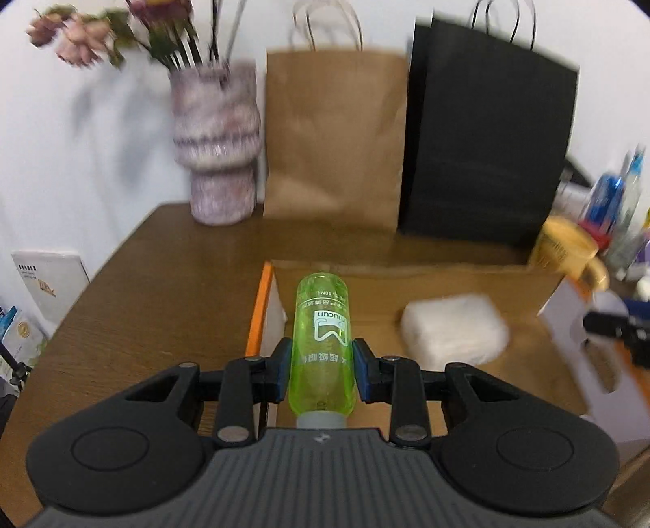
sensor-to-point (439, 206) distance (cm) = 40.8
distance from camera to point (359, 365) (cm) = 12.4
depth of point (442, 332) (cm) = 23.6
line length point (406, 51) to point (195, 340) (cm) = 48.5
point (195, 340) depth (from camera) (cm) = 26.6
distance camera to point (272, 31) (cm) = 35.3
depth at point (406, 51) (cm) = 36.4
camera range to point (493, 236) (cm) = 42.5
